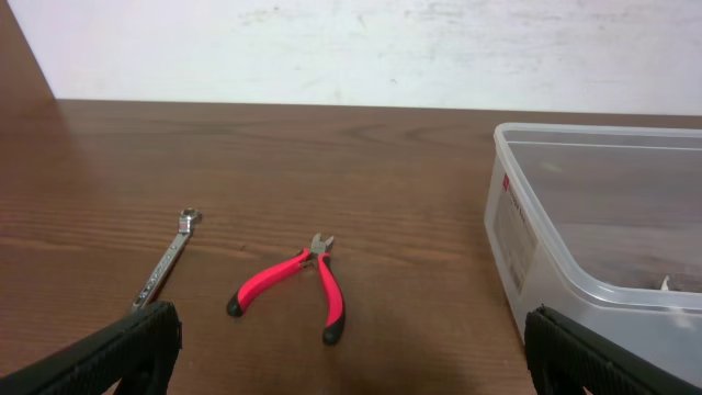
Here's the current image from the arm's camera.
Viewed in portrait after a clockwise quarter-turn, does the container at (x=593, y=212) lie toward the bottom or top?
=> bottom
Which image half, left or right, should the arm drop a lid in so it is on the other side from the part of the container at (x=593, y=212)?
=> left
